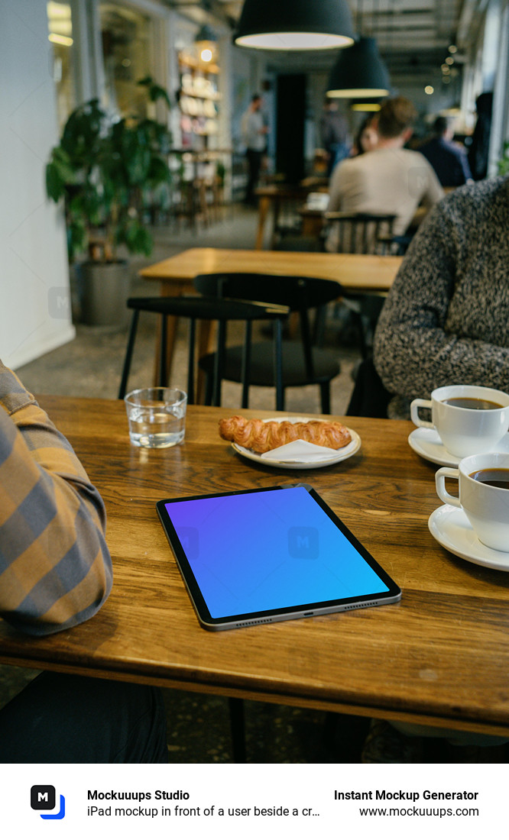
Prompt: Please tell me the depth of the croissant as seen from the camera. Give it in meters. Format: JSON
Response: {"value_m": 1.29}

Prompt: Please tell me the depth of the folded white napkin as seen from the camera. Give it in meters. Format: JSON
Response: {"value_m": 1.27}

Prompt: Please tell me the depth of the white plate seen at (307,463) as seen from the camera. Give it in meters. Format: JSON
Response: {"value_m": 1.25}

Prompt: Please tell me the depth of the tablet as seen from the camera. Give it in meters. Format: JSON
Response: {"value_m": 1.04}

